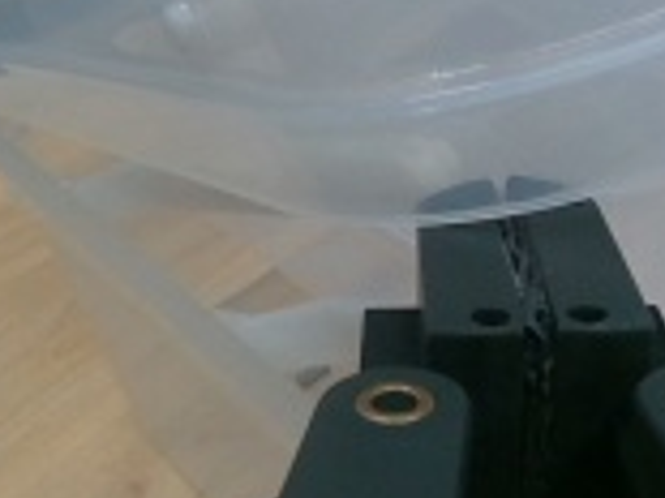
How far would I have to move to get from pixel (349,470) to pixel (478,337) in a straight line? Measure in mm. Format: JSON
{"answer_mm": 20}
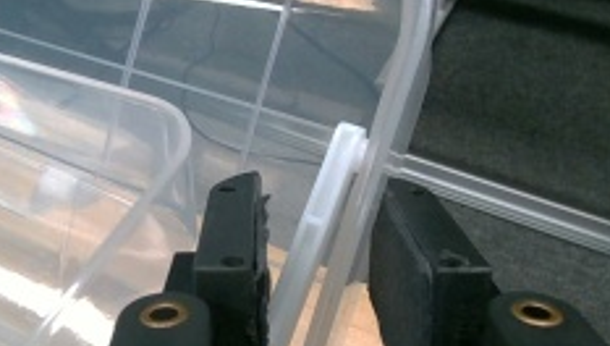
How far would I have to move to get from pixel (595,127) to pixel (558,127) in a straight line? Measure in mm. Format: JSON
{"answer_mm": 78}
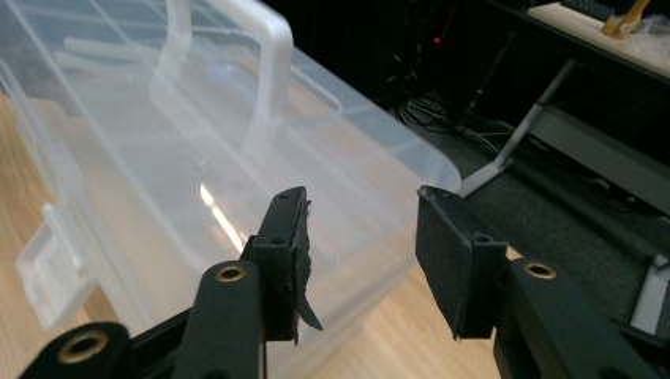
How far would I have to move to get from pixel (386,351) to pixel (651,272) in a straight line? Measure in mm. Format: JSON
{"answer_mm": 1603}
